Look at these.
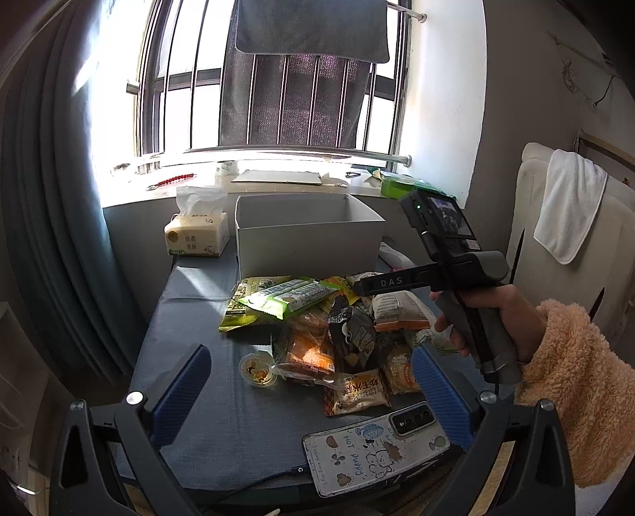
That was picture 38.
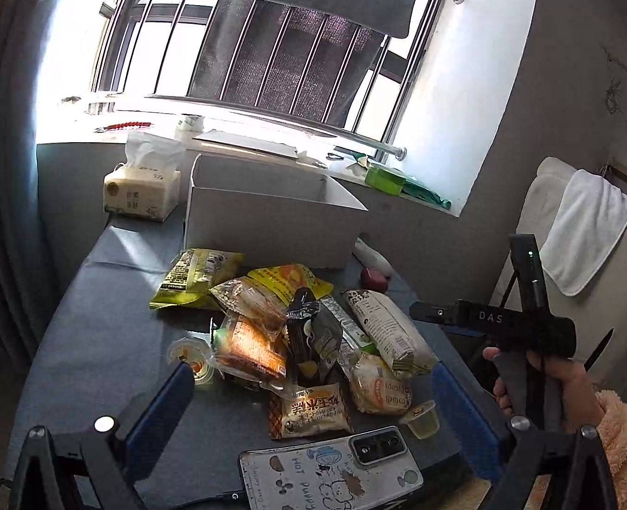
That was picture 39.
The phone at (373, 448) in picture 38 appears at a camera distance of 20.4 centimetres.
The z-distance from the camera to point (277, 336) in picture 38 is 29.9 centimetres.
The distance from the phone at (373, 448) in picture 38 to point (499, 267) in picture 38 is 21.5 centimetres.
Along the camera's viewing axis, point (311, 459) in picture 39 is 19.5 centimetres out.
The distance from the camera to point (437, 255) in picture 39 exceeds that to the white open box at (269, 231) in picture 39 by 44.4 centimetres.
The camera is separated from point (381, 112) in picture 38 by 94.5 centimetres.
